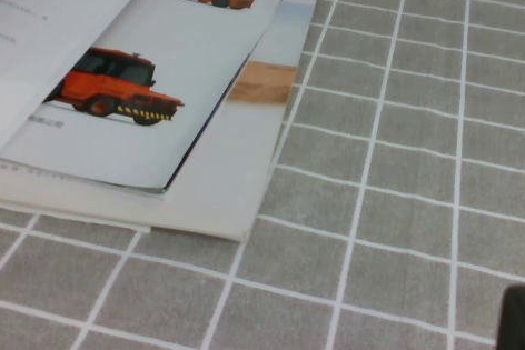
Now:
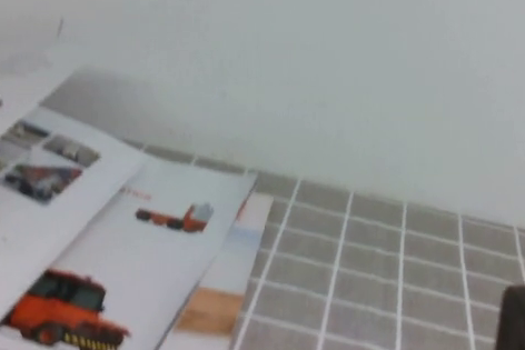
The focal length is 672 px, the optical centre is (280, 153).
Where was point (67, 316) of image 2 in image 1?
[117, 89]
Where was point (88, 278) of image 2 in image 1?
[135, 55]
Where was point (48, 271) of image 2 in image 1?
[92, 49]
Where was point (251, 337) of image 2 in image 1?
[307, 105]
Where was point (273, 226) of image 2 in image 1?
[325, 0]
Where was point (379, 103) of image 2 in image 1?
out of view
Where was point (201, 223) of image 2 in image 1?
[248, 0]
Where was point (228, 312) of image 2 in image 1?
[282, 84]
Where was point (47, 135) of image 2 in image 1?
out of view
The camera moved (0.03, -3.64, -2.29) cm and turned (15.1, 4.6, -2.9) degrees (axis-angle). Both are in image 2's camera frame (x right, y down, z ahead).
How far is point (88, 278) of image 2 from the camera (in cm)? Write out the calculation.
Match in image 1: (135, 55)
Lens distortion: small
Corrected for the turn = (135, 55) rotated by (-15.1, -4.6, 2.9) degrees = (79, 224)
Disparity in y = 224 - 278 = -54 px
Pixels from centre = 224 - 153 = 71 px
Depth = (focal length · move down - pixels from centre · move ahead) / disparity = (672 · (-3.64) - 71 · (-2.29)) / (-54) = (-2446.08 - (-162.59)) / (-54) = -2283.49 / (-54) = 42.3 cm
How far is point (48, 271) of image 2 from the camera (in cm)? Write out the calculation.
Match in image 1: (92, 49)
Lens distortion: small
Corrected for the turn = (92, 49) rotated by (-15.1, -4.6, 2.9) degrees = (35, 216)
Disparity in y = 216 - 271 = -55 px
Pixels from centre = 216 - 153 = 63 px
Depth = (focal length · move down - pixels from centre · move ahead) / disparity = (672 · (-3.64) - 63 · (-2.29)) / (-55) = (-2446.08 - (-144.27)) / (-55) = -2301.81 / (-55) = 41.9 cm
